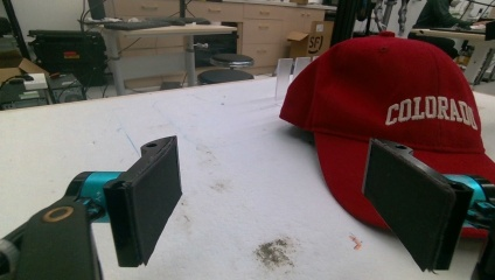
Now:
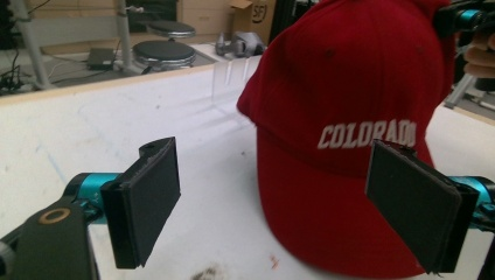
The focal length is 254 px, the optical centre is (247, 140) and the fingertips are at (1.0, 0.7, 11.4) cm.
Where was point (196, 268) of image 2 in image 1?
[265, 238]
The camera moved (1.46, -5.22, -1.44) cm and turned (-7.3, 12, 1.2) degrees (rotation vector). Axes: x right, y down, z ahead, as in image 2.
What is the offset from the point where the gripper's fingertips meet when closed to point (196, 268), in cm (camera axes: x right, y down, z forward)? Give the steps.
In image 1: (265, 238)
Lens distortion: small
Corrected for the turn = (265, 238) rotated by (7.3, -12, -1.2) degrees = (213, 203)
Disparity in y = 203 - 268 = -65 px
Pixels from centre = 203 - 140 = 63 px
Depth = (focal length * move down - pixels from centre * move ahead) / disparity = (254 * (-5.22) - 63 * (-1.44)) / (-65) = (-1325.88 - (-90.72)) / (-65) = -1235.16 / (-65) = 19.0 cm
Right of the camera ≈ -3.9 cm
Down from the camera ≈ 9.7 cm
Offset = (right, down, depth) - fingertips = (-3.9, 9.7, 19.0) - (1.0, 0.7, 11.4) = (-4.9, 9.0, 7.6) cm
Between the fingers? no
